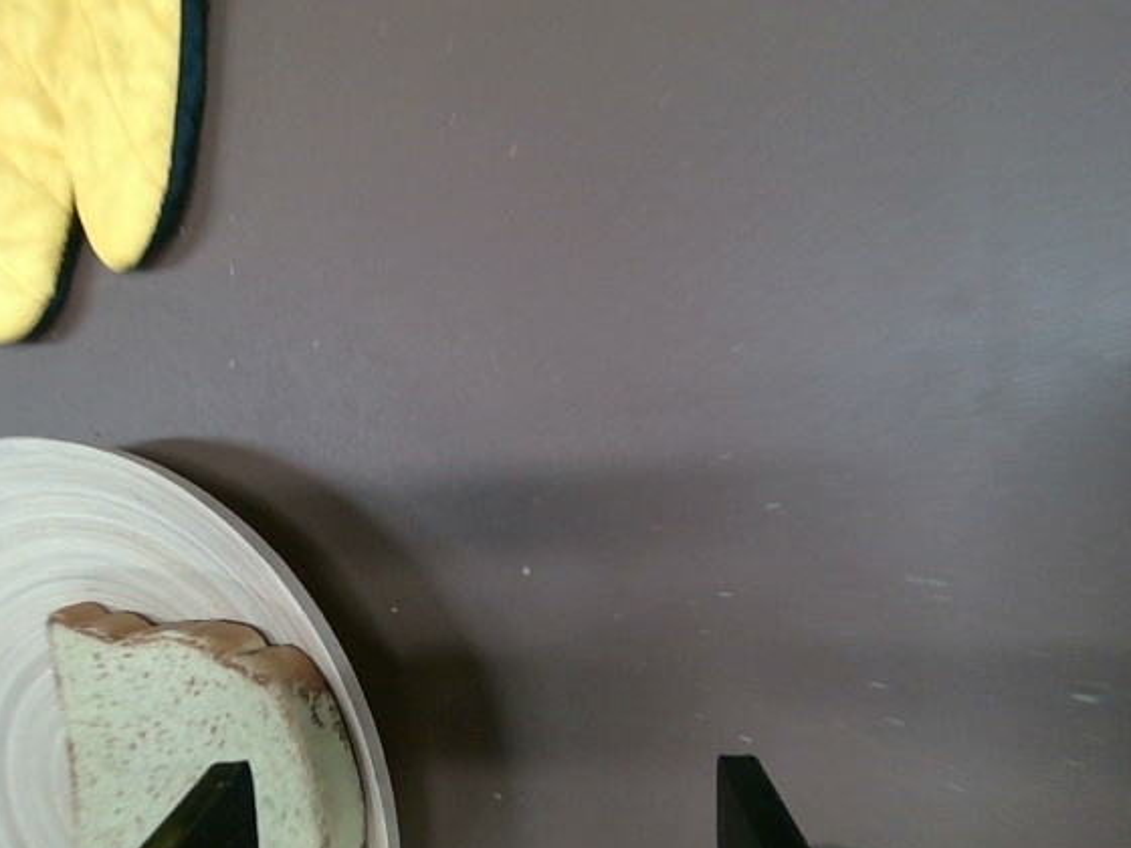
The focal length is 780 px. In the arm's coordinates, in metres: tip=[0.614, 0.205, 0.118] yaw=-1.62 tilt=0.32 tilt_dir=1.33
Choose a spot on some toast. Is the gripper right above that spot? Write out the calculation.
Toast: at (190, 748)
Spot straight below the gripper: (610, 635)
Error right in the picture ≈ -0.147 m
Error up in the picture ≈ -0.041 m
Picture right, in the arm's axes = (cos(yaw), sin(yaw)) = (cos(-1.62), sin(-1.62)) = (-0.049, -0.999)
Picture up, in the arm's axes = (-sin(yaw), cos(yaw)) = (0.999, -0.049)
Move = error right * picture right + error up * picture up = -0.147 * (-0.049, -0.999) + (-0.041) * (0.999, -0.049) = (-0.034, 0.149) m
Target = tip + move = (0.614, 0.205) + (-0.034, 0.149) = (0.580, 0.354) m
Length of the move = sqrt((-0.034)^2 + 0.149^2) = 0.153 m
Lined up (within 0.02 m)? 0.153 >= 0.02, so no
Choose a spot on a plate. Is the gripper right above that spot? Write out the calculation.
Plate: at (9, 546)
Spot straight below the gripper: (610, 635)
Error right in the picture ≈ -0.247 m
Error up in the picture ≈ 0.028 m
Picture right, in the arm's axes = (cos(yaw), sin(yaw)) = (cos(-1.62), sin(-1.62)) = (-0.049, -0.999)
Picture up, in the arm's axes = (-sin(yaw), cos(yaw)) = (0.999, -0.049)
Move = error right * picture right + error up * picture up = -0.247 * (-0.049, -0.999) + 0.028 * (0.999, -0.049) = (0.040, 0.245) m
Target = tip + move = (0.614, 0.205) + (0.040, 0.245) = (0.654, 0.450) m
Length of the move = sqrt(0.040^2 + 0.245^2) = 0.248 m
Lined up (within 0.02 m)? 0.248 >= 0.02, so no
